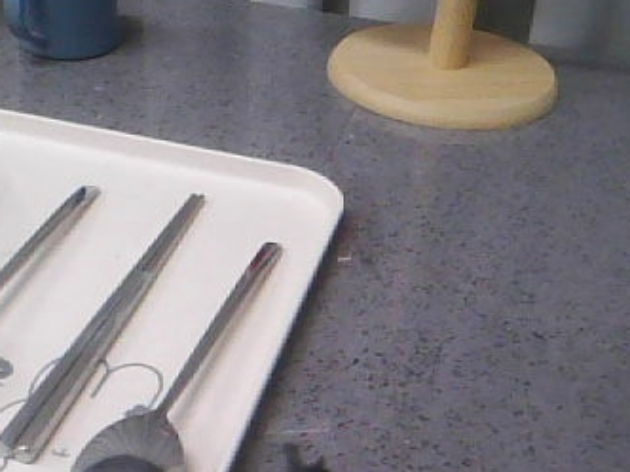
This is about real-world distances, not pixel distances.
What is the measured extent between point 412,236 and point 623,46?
1.111ft

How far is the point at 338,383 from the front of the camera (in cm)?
36.3

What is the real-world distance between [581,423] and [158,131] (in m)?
0.288

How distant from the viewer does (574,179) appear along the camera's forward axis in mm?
524

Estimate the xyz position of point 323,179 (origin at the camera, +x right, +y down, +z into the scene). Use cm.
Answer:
(0.4, -2.8, 46.8)

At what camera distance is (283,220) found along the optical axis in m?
0.456

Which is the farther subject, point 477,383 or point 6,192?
point 6,192

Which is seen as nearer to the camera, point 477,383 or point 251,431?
point 251,431

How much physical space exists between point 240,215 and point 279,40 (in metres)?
0.241

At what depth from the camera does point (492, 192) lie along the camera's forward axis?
503 millimetres

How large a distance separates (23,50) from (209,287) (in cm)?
28.9

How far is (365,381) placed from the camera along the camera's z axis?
364mm

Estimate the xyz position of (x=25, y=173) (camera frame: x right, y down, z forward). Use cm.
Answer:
(-14.7, -3.2, 47.3)

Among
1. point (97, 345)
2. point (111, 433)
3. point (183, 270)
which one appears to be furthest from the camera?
point (183, 270)

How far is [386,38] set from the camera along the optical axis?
653 millimetres

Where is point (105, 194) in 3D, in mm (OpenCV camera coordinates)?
(-104, -21, 463)

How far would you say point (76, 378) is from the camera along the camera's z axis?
34.4 cm

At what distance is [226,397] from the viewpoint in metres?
0.348

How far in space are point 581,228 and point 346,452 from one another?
0.682ft

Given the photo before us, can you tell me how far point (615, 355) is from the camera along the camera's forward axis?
394 mm

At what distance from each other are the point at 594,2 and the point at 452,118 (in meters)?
0.196

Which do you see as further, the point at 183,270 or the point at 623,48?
the point at 623,48

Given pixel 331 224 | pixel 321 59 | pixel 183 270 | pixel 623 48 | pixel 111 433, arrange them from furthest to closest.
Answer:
pixel 623 48
pixel 321 59
pixel 331 224
pixel 183 270
pixel 111 433
